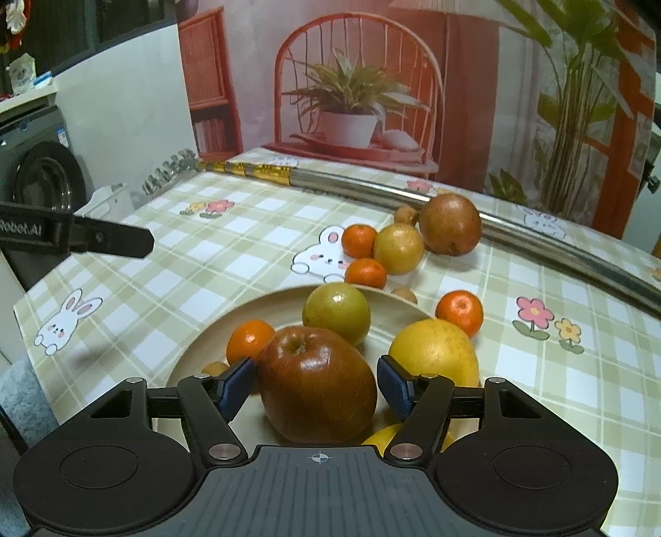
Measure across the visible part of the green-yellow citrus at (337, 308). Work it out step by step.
Real size ≈ 4.6 cm
Opposite edges: (308, 296), (370, 322)
Size in pixels = √((370 − 308)² + (322 − 296)²) = 67 px
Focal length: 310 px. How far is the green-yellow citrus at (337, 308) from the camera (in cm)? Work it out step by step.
Distance = focal length × real size / size in pixels = 310 × 4.6 / 67 = 21.3 cm
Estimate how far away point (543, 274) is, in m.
0.275
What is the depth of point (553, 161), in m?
0.476
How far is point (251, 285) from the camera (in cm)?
28.8
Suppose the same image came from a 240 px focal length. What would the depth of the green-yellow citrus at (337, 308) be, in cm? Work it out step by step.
Distance = focal length × real size / size in pixels = 240 × 4.6 / 67 = 16.5 cm
